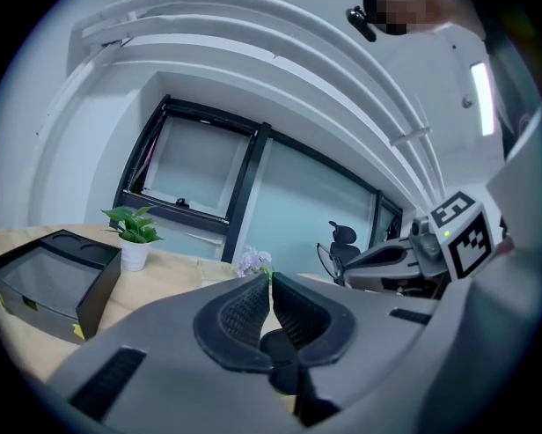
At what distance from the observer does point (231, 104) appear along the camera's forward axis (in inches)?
31.45

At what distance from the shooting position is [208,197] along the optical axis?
1017mm

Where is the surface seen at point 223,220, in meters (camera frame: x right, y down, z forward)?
(-0.339, 0.026, 0.904)

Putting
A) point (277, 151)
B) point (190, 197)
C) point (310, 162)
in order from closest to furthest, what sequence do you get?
point (190, 197) → point (277, 151) → point (310, 162)

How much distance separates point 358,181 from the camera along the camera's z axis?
141.1 cm

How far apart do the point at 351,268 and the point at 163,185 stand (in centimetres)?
126.5

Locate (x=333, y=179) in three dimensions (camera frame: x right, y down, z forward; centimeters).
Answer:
(67.2, -40.7, 132.2)

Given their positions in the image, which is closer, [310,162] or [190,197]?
[190,197]

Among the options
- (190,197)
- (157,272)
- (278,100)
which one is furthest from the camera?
(190,197)

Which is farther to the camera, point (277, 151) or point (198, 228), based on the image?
point (277, 151)

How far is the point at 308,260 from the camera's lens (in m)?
1.25

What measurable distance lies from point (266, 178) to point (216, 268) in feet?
2.75

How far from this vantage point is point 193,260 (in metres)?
0.55

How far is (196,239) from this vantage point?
885 mm

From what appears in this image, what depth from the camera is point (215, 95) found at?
2.350 ft

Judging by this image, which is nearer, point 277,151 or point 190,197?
point 190,197

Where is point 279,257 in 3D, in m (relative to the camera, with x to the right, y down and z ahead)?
(0.074, 0.361, 1.152)

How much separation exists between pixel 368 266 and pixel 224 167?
1.13 metres

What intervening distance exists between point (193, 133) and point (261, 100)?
63.3 centimetres

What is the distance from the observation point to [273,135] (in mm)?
1035

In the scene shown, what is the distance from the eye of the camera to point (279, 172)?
3.673 feet

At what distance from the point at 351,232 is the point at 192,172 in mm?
1397

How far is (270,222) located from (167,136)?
1.16m
